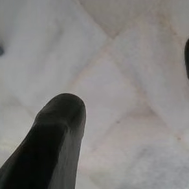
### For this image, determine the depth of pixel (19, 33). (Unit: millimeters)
643 mm

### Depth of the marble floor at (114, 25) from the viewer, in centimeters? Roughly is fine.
58 cm

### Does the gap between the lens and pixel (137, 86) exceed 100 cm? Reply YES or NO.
NO

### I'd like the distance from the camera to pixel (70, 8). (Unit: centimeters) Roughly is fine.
60 cm

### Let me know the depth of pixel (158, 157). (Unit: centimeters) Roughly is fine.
60 cm

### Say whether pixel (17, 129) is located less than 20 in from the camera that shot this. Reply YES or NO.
NO

